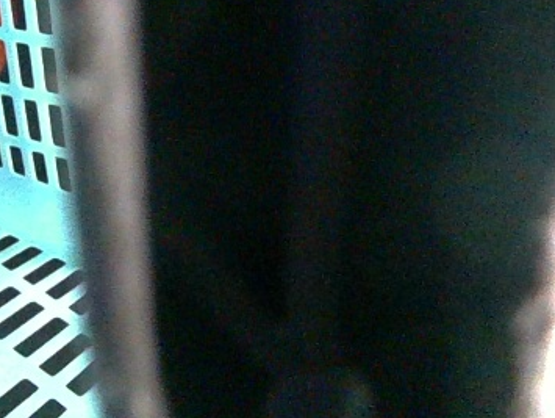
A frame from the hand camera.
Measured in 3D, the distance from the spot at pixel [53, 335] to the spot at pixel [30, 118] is 99 mm.
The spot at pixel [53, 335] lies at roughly 250 mm from the camera.
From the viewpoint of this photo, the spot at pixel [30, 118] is 279 mm away.
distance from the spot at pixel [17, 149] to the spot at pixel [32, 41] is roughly 54 mm
